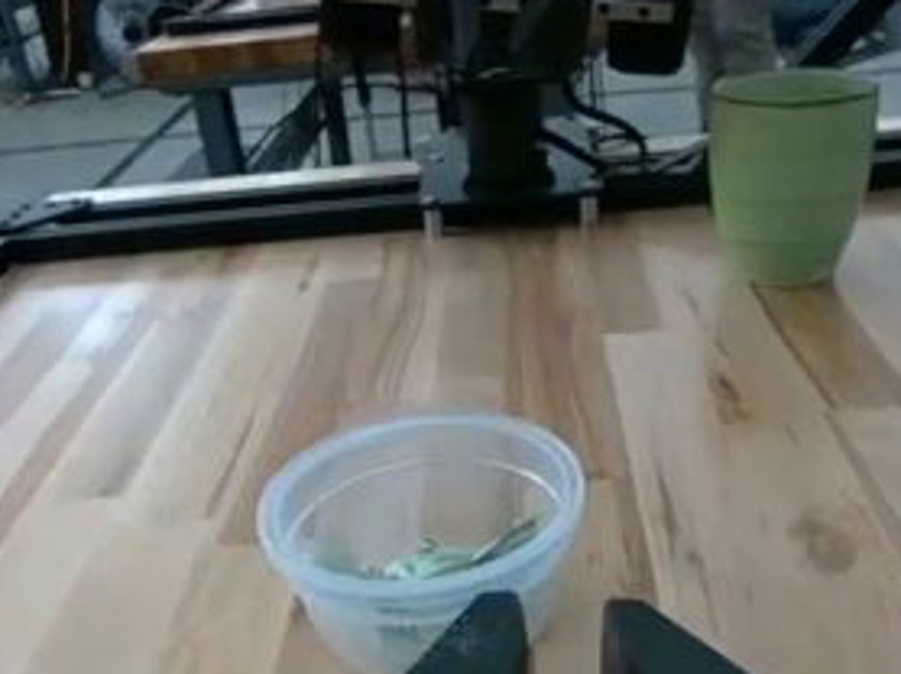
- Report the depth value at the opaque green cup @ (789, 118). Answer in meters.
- Around 0.54 m.
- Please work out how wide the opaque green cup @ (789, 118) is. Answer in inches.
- roughly 3 in
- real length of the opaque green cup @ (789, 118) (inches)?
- I'd say 5 in.
